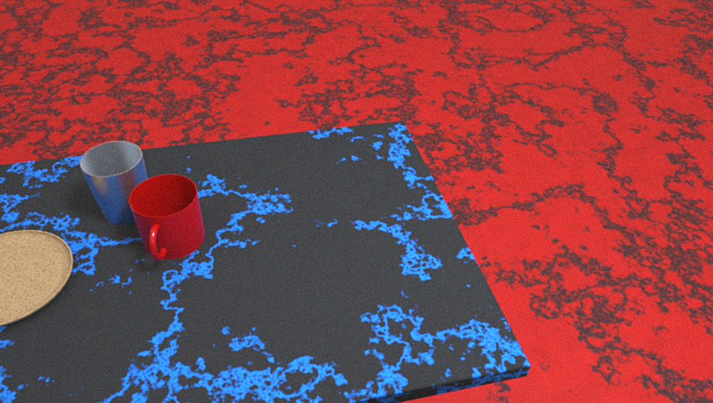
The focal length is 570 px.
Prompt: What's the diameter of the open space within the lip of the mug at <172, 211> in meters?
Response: 0.10

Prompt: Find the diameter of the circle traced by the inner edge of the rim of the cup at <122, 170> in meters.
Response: 0.09

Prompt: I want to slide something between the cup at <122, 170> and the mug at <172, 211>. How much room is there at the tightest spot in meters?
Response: 0.02

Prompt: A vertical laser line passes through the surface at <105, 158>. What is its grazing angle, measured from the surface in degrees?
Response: 3

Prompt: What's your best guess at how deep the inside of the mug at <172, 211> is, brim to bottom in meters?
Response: 0.09

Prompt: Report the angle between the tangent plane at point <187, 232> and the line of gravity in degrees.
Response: 1

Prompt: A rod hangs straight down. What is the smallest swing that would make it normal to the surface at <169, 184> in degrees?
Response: 89

